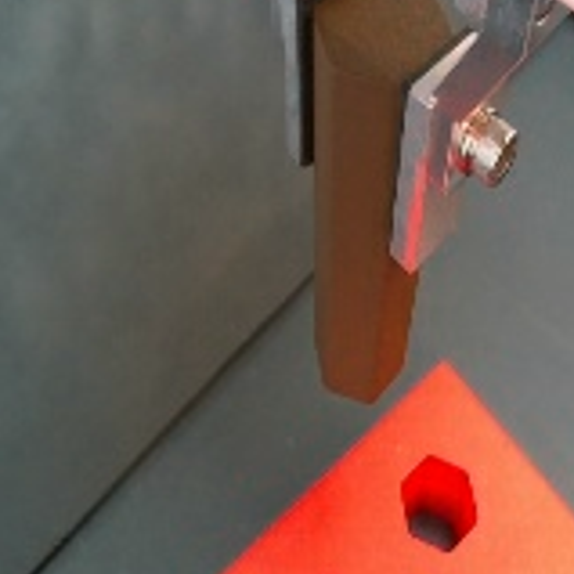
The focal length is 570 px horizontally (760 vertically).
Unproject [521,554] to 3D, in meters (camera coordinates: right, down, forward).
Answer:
(0.104, 0.089, 0.240)

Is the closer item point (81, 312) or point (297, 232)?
point (81, 312)

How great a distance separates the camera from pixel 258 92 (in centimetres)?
36.8

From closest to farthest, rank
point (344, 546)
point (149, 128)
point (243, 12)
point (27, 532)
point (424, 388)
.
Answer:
point (344, 546) < point (424, 388) < point (27, 532) < point (149, 128) < point (243, 12)

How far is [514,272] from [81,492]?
0.290 m

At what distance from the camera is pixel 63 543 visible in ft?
1.046

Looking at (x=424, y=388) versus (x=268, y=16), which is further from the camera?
(x=268, y=16)

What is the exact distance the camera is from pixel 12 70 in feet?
1.004

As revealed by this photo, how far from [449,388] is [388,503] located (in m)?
0.057

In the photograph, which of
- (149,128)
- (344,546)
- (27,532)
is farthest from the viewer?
(149,128)

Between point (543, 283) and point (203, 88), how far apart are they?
24.2 cm

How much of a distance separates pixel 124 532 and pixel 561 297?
293 millimetres

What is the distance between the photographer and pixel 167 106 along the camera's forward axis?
0.343 metres

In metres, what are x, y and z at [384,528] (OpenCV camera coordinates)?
(0.045, 0.083, 0.253)

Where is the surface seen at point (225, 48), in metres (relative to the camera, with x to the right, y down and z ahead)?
(-0.038, -0.112, 0.359)

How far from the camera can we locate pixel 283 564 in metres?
0.251

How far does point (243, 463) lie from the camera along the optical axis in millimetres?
331

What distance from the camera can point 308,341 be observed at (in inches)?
14.47

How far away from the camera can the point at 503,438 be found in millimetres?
267

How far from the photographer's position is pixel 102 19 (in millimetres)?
326

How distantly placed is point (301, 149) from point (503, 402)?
0.775 feet

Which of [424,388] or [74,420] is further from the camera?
[74,420]

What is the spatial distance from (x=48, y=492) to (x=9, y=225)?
0.108 metres
